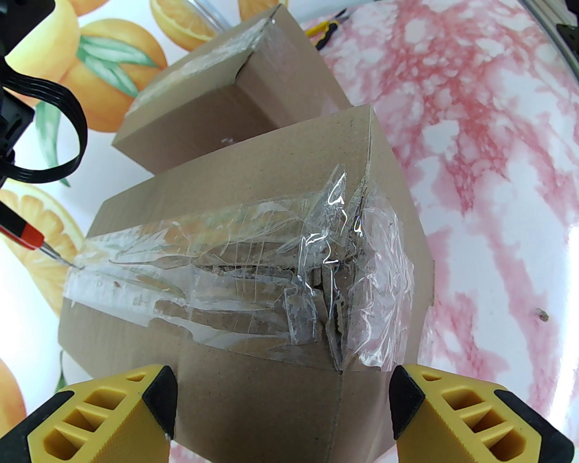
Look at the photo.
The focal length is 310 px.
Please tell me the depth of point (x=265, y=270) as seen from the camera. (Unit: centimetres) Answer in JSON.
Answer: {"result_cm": 9.6}
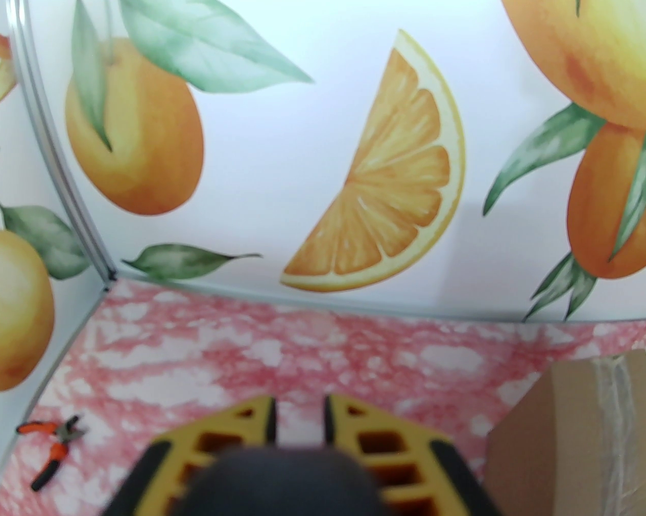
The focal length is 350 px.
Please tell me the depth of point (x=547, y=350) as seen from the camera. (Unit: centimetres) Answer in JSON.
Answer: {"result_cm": 38.1}
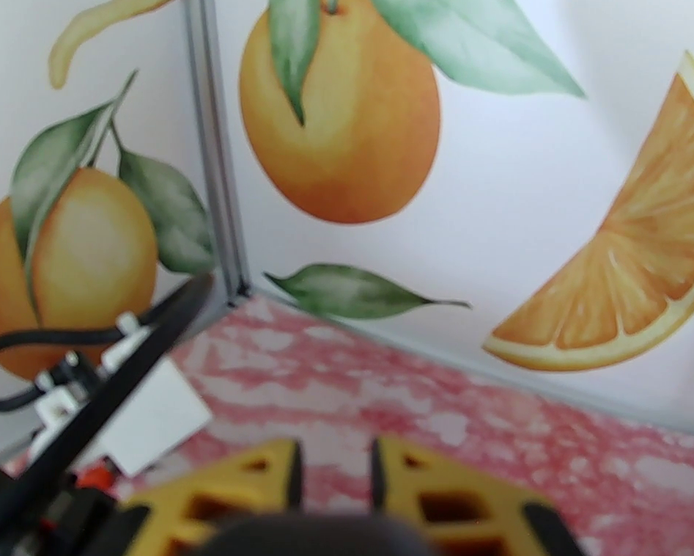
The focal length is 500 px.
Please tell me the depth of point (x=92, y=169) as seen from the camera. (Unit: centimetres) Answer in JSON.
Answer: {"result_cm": 50.8}
